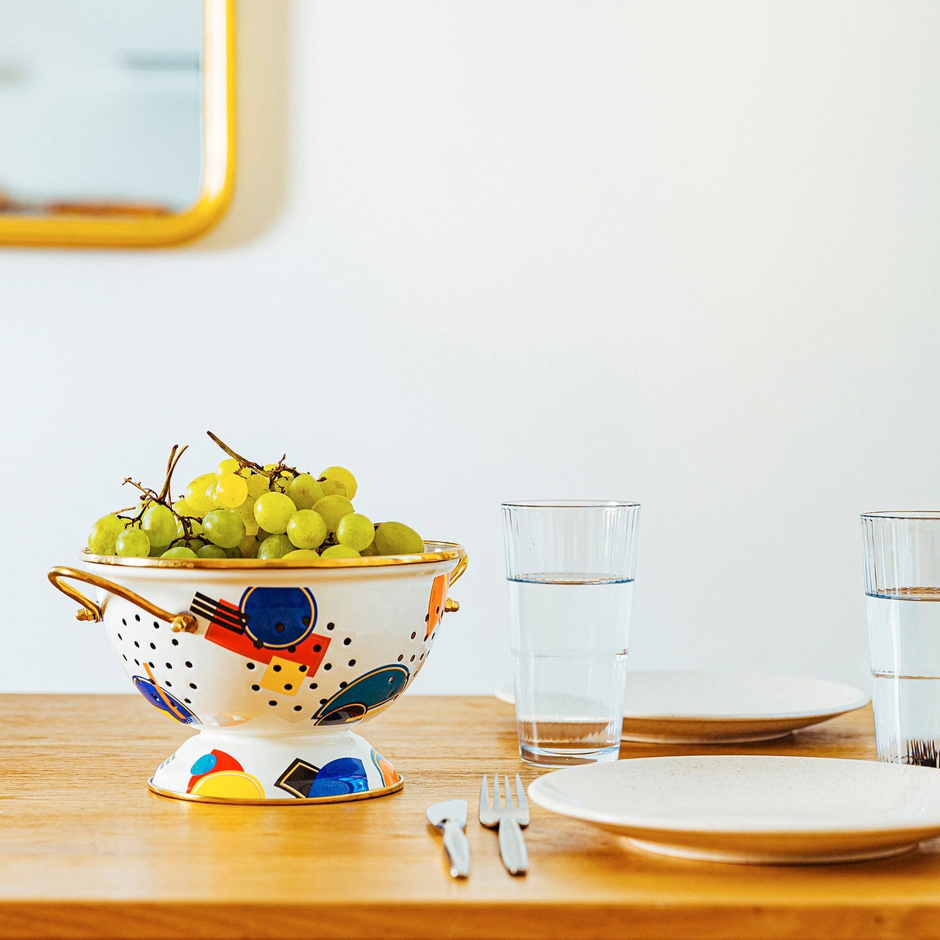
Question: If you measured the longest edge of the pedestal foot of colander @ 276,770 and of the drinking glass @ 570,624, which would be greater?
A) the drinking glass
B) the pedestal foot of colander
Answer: A) the drinking glass

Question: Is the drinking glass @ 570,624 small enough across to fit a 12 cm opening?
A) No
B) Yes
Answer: B) Yes

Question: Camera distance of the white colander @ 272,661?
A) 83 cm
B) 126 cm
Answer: A) 83 cm

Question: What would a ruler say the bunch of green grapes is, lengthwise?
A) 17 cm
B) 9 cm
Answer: A) 17 cm

